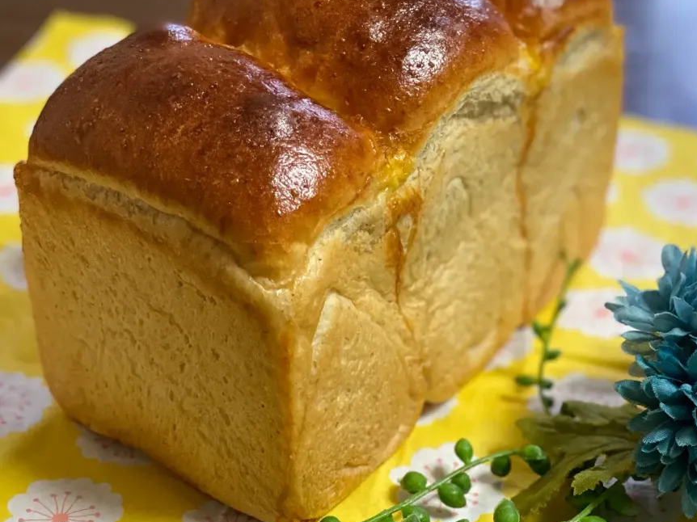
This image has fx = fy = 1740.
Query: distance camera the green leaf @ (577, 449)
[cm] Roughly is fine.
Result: 51 cm.
